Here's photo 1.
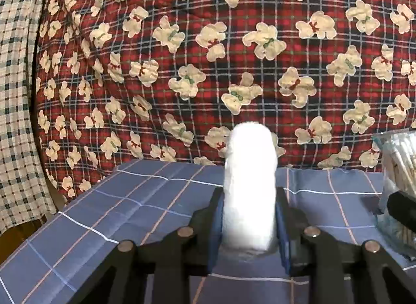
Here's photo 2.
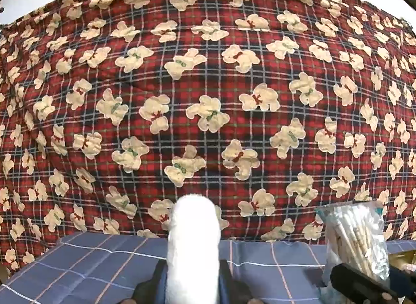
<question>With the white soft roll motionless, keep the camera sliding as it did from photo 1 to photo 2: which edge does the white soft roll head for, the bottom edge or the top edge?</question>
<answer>the bottom edge</answer>
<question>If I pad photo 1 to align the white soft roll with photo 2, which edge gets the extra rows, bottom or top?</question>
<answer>top</answer>
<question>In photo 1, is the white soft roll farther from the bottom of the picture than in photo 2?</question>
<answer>yes</answer>
